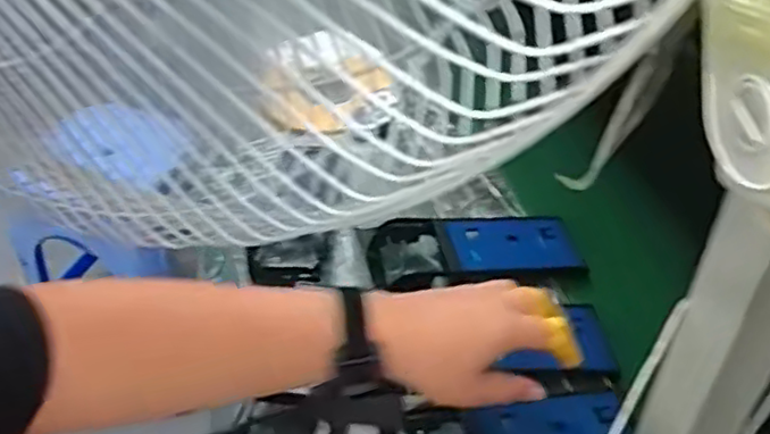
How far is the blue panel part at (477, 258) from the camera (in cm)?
76.1
